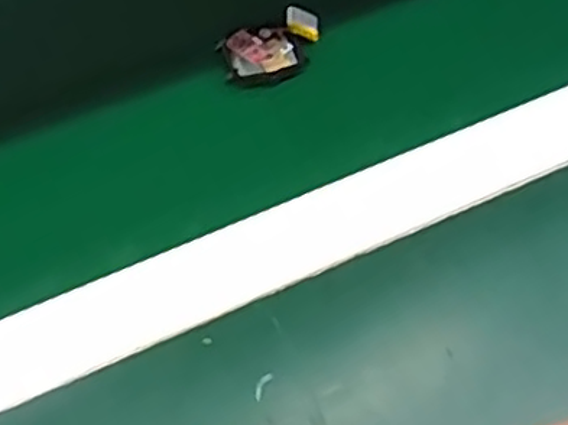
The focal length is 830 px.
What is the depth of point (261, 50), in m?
0.469
